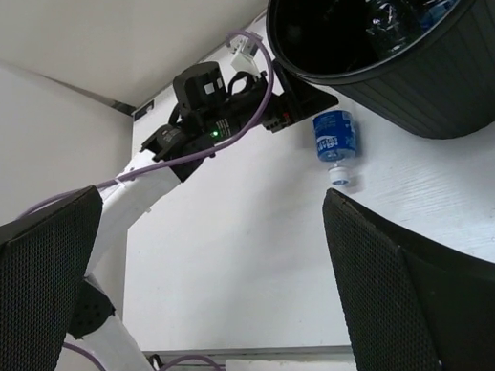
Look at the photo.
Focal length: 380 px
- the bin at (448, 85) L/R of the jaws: Right.
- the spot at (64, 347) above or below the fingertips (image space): Below.
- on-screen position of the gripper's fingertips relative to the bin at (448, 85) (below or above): Below.
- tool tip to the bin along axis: 20.9 cm.
